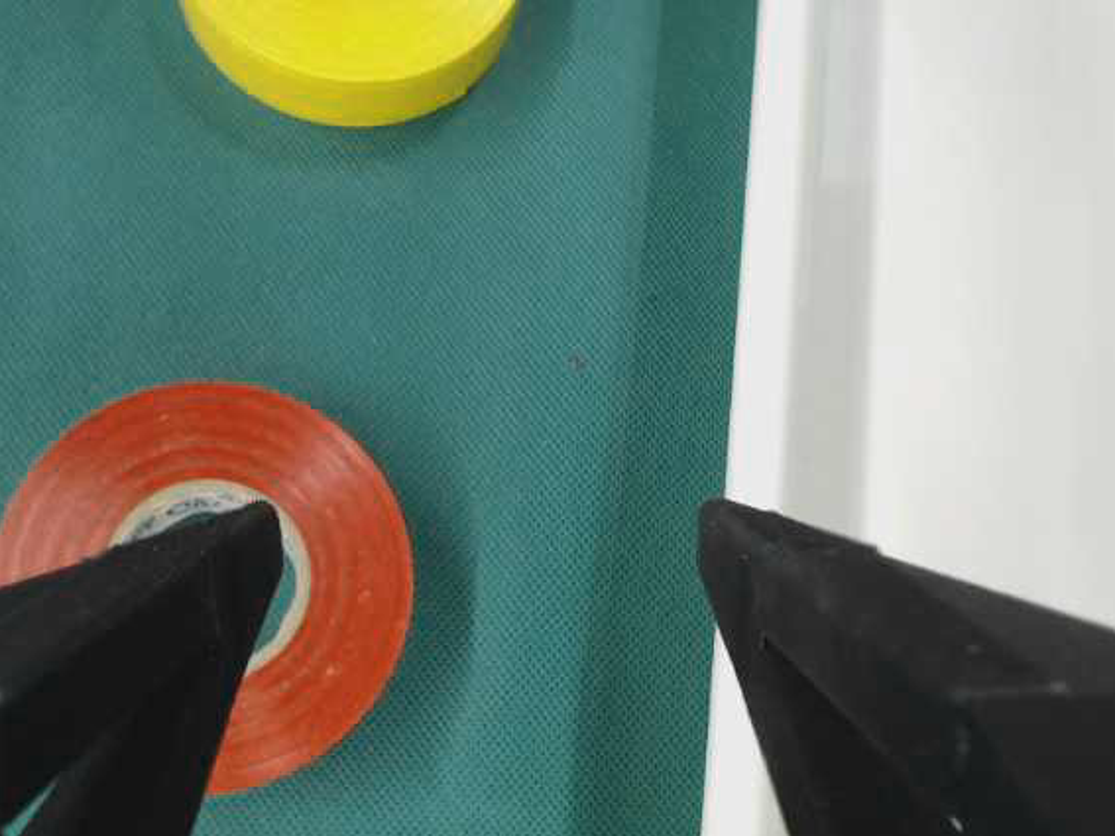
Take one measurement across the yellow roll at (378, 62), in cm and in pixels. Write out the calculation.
Actual size ≈ 5.7 cm
Endpoints: (215, 62), (490, 62)
Size in the image = 490 - 215 = 275 px
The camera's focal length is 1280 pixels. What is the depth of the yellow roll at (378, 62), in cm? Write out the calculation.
Depth = focal length · actual size / size in the image = 1280 · 5.7 / 275 = 26.5 cm
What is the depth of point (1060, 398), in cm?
27.6
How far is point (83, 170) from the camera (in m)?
0.259
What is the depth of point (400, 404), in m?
0.258
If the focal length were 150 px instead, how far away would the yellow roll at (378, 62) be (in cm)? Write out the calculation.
Depth = focal length · actual size / size in the image = 150 · 5.7 / 275 = 3.1 cm
